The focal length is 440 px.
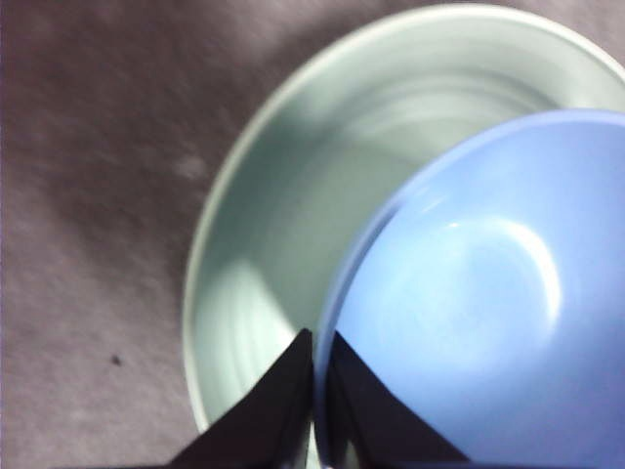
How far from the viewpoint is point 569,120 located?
0.381ft

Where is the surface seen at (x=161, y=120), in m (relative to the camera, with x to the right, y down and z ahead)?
(-0.052, -0.038, 0.146)

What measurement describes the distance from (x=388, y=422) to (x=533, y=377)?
0.104 meters

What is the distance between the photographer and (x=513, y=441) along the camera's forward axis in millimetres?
149

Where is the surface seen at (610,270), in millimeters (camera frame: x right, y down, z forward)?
(98, 12, 150)

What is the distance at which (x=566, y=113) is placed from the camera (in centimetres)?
11.6

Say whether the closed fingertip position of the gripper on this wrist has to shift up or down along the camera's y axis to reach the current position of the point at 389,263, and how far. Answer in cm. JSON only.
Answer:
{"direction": "up", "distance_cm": 2.0}

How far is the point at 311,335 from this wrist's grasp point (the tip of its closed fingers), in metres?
0.008

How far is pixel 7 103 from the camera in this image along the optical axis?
0.134 metres

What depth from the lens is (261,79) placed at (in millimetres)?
153

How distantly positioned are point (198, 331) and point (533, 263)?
115mm

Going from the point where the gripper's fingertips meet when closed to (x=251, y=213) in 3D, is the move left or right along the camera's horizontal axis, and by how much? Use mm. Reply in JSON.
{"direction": "left", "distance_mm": 23}

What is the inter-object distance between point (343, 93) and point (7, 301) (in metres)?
0.127

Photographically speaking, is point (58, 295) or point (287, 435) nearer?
point (287, 435)

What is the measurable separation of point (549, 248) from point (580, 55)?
7.4 centimetres

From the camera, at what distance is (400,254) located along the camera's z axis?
0.146 meters

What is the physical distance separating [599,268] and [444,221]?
0.055 metres

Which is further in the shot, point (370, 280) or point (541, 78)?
point (541, 78)

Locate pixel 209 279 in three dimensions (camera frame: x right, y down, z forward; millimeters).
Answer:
(-34, 14, 136)

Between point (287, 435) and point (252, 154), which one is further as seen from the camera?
point (252, 154)

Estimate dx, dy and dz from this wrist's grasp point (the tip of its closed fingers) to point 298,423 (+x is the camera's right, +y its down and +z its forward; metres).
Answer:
(-0.005, 0.008, -0.034)

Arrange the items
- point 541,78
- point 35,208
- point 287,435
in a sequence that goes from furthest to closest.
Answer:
point 541,78 > point 35,208 > point 287,435

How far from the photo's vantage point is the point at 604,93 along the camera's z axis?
0.170 metres

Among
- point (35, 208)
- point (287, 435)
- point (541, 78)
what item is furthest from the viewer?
point (541, 78)

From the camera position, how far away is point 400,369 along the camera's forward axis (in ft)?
0.491

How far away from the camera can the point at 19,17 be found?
13.3 centimetres

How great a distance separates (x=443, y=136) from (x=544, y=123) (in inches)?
2.08
